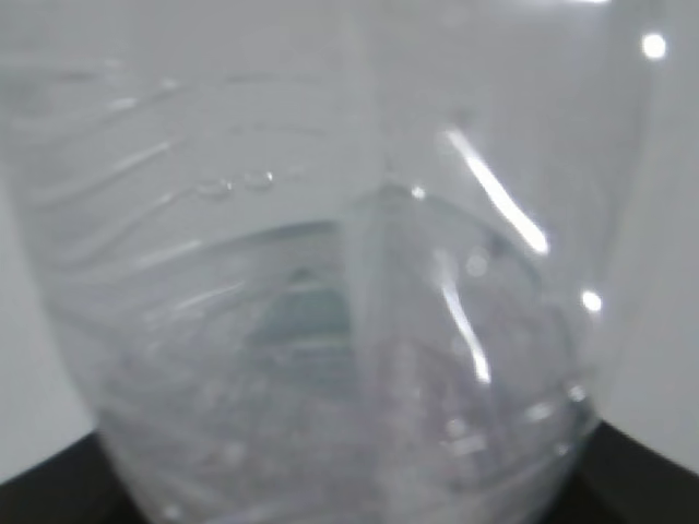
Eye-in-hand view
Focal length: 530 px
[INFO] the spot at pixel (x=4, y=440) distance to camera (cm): 17.5
